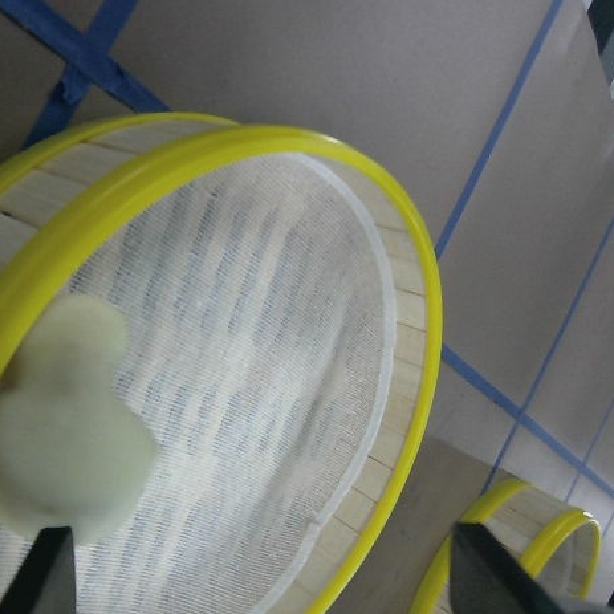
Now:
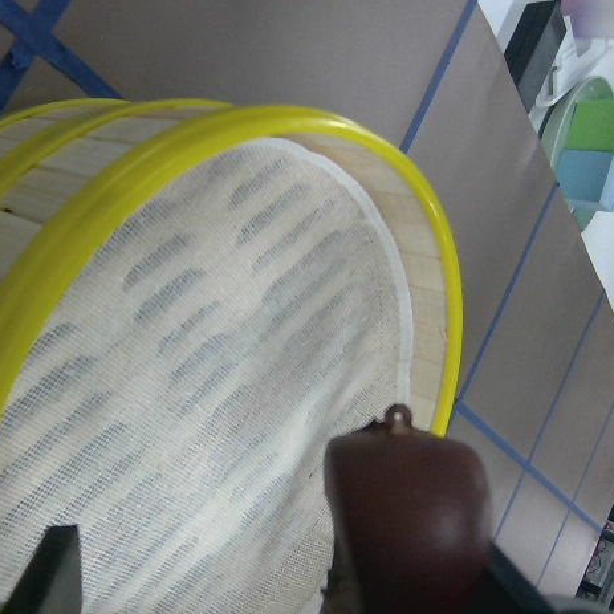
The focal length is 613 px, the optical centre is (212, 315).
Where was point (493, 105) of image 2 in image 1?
[581, 92]
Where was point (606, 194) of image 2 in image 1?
out of view
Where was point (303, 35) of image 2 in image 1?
[387, 31]
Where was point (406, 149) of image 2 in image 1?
[488, 150]
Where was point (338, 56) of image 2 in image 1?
[424, 52]
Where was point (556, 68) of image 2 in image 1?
out of view
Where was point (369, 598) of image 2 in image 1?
out of view
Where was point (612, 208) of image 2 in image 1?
out of view
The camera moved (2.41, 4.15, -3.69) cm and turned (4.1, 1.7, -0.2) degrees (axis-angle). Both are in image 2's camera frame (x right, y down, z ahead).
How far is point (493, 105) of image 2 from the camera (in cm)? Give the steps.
In image 1: (581, 92)
Lens distortion: small
Corrected for the turn = (581, 92) rotated by (-4.1, -1.7, 0.2) degrees = (549, 145)
Shift in x = 549 − 493 = 56 px
Pixels from centre = 549 − 212 = 337 px
Depth = (focal length × move right − pixels from centre × move ahead) ÷ shift = (613 × 2.41 − 337 × (-3.69)) ÷ 56 = (1477.33 − (-1243.53)) ÷ 56 = 2720.86 ÷ 56 = 48.6 cm
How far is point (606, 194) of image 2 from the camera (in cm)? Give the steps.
In image 1: out of view, so can't triangulate
Estimated depth ≈ 70.5 cm
